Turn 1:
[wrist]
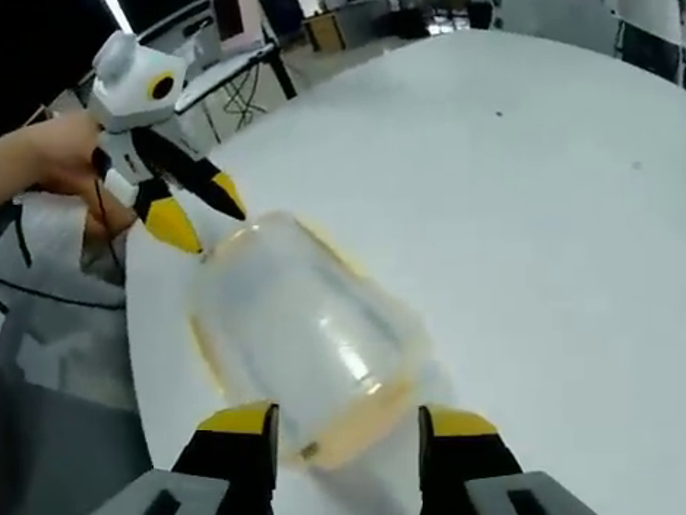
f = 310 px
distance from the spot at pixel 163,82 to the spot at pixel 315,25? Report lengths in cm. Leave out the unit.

510.0

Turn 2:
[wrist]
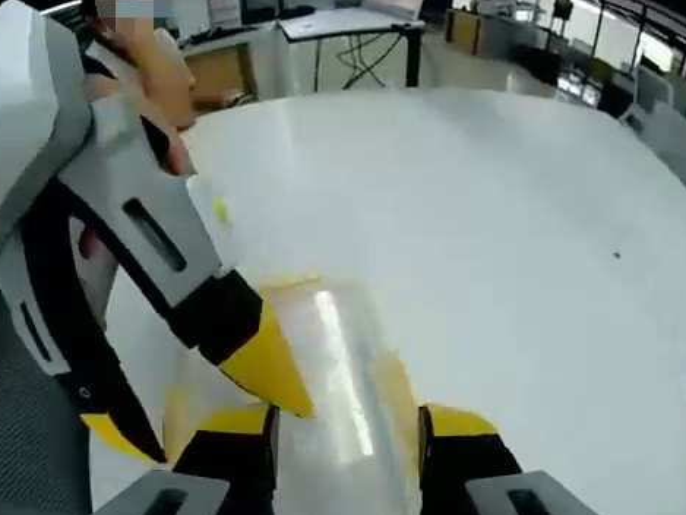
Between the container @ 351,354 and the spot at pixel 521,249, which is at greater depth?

spot at pixel 521,249

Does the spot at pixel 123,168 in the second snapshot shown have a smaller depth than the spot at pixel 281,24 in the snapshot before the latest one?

Yes.

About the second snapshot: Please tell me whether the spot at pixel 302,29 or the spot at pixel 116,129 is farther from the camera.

spot at pixel 302,29

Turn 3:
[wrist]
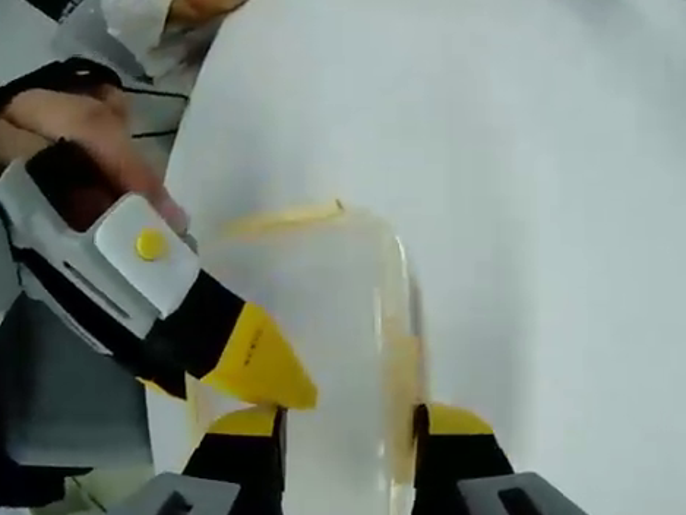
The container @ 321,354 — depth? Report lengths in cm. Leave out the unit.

19.6

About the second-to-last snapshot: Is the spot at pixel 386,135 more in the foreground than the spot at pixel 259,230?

No.

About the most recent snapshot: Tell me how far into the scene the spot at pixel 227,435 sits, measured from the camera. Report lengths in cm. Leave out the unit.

8.0

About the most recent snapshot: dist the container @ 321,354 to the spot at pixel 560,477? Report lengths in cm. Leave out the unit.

18.7

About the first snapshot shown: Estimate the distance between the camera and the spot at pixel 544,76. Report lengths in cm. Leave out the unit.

43.1

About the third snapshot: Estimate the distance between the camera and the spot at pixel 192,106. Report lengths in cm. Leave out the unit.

32.2

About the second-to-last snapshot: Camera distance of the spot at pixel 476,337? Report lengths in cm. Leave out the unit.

22.6

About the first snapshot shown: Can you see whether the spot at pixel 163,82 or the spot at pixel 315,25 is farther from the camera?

spot at pixel 315,25

